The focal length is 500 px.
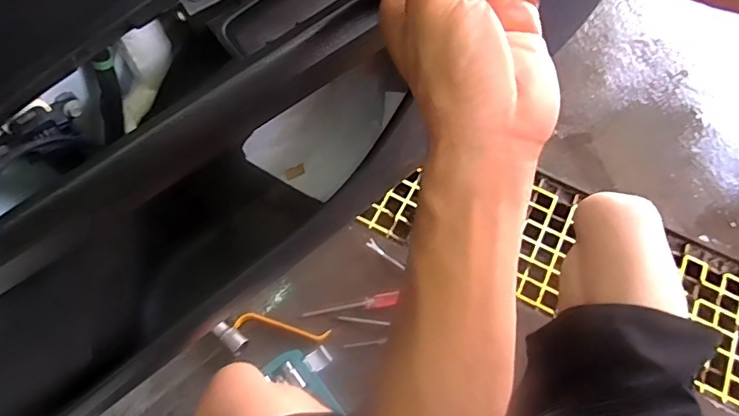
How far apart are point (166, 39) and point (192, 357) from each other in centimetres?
63.1

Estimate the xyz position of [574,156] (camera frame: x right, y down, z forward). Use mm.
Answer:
(431, -109, 1051)

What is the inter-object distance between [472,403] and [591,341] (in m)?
0.338

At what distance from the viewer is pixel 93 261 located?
37.7 centimetres

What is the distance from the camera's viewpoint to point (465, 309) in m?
0.268

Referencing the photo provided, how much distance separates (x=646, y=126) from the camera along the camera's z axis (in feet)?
3.506

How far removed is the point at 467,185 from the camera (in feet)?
0.785

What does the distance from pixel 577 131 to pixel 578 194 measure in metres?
0.149

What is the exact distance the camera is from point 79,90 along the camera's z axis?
0.313 m

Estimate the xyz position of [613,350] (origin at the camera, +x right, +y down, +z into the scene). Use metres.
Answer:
(0.269, 0.157, 0.553)

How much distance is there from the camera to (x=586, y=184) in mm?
1048

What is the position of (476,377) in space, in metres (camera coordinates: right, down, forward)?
(0.060, 0.095, 0.281)

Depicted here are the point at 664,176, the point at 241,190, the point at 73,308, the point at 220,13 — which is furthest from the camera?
the point at 664,176

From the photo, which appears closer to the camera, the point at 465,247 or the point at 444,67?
the point at 444,67

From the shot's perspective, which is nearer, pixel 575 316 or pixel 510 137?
pixel 510 137

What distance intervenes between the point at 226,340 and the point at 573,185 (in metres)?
0.741

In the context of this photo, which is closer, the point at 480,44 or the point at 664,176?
the point at 480,44

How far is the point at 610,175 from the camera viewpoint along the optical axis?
107.9 cm

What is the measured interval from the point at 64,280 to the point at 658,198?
1.083 metres

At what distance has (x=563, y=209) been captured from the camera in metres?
0.991

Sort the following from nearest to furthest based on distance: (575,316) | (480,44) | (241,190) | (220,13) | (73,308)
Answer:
(480,44)
(220,13)
(73,308)
(241,190)
(575,316)

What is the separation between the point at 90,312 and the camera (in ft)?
1.239

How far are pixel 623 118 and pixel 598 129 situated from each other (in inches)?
2.32
